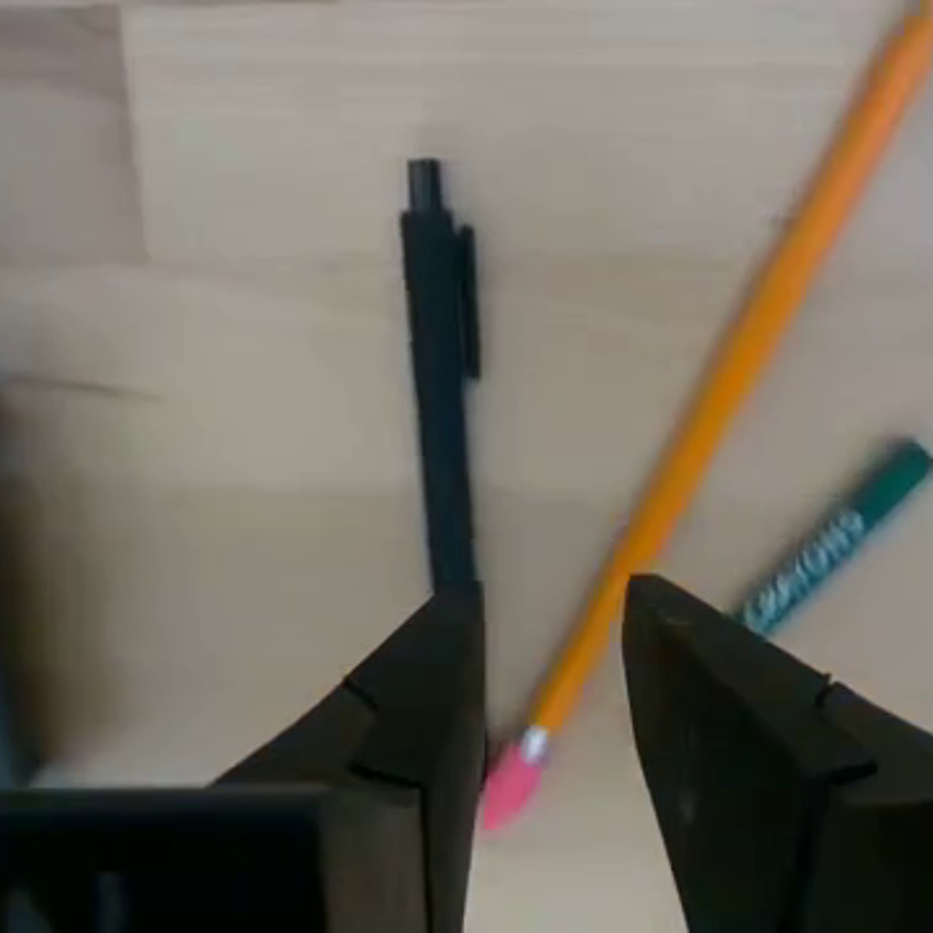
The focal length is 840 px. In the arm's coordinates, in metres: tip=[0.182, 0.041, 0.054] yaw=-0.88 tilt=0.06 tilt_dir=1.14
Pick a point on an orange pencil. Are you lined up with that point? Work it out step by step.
Orange pencil: at (750, 338)
Going straight down, the gripper lands at: (530, 472)
Gap right in the image ≈ 0.042 m
Gap up in the image ≈ 0.029 m
Image right, in the arm's axes = (cos(yaw), sin(yaw)) = (cos(-0.88), sin(-0.88)) = (0.637, -0.771)
Image up, in the arm's axes = (-sin(yaw), cos(yaw)) = (0.771, 0.637)
Move = gap right × image right + gap up × image up = 0.042 × (0.637, -0.771) + 0.029 × (0.771, 0.637) = (0.049, -0.014) m
Goal = tip + move = (0.182, 0.041) + (0.049, -0.014) = (0.231, 0.027) m
Length of the move = √(0.049² + (-0.014)²) = 0.051 m
Lined up (within 0.02 m)? 0.051 ≥ 0.02, so no
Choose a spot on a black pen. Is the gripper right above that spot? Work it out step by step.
Black pen: at (441, 390)
Going straight down, the gripper lands at: (530, 472)
Gap right in the image ≈ -0.018 m
Gap up in the image ≈ 0.019 m
Image right, in the arm's axes = (cos(yaw), sin(yaw)) = (cos(-0.88), sin(-0.88)) = (0.637, -0.771)
Image up, in the arm's axes = (-sin(yaw), cos(yaw)) = (0.771, 0.637)
Move = gap right × image right + gap up × image up = -0.018 × (0.637, -0.771) + 0.019 × (0.771, 0.637) = (0.003, 0.026) m
Goal = tip + move = (0.182, 0.041) + (0.003, 0.026) = (0.185, 0.067) m
Length of the move = √(0.003² + 0.026²) = 0.026 m
Lined up (within 0.02 m)? 0.026 ≥ 0.02, so no
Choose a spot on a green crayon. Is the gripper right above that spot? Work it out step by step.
Green crayon: at (833, 540)
Going straight down, the gripper lands at: (530, 472)
Gap right in the image ≈ 0.063 m
Gap up in the image ≈ -0.013 m
Image right, in the arm's axes = (cos(yaw), sin(yaw)) = (cos(-0.88), sin(-0.88)) = (0.637, -0.771)
Image up, in the arm's axes = (-sin(yaw), cos(yaw)) = (0.771, 0.637)
Move = gap right × image right + gap up × image up = 0.063 × (0.637, -0.771) + (-0.013) × (0.771, 0.637) = (0.030, -0.057) m
Goal = tip + move = (0.182, 0.041) + (0.030, -0.057) = (0.212, -0.016) m
Length of the move = √(0.030² + (-0.057)²) = 0.064 m
Lined up (within 0.02 m)? 0.064 ≥ 0.02, so no
